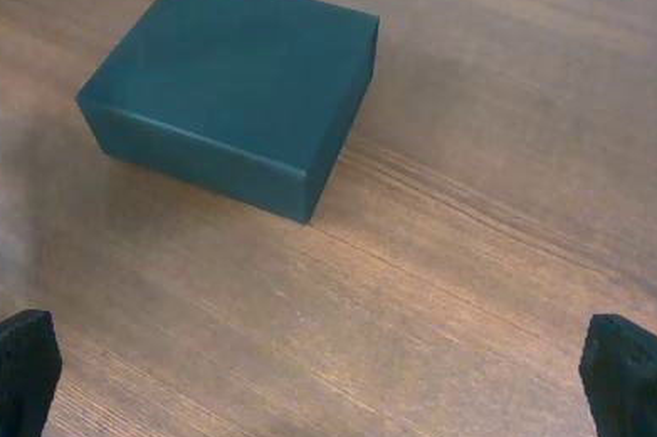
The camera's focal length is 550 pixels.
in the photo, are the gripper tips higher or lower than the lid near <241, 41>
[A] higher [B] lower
B
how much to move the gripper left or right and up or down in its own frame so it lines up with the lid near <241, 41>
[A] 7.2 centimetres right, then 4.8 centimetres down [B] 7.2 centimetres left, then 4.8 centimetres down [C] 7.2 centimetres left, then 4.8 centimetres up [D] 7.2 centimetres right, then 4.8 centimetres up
B
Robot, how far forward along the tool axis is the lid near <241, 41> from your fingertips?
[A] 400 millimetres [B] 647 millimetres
A
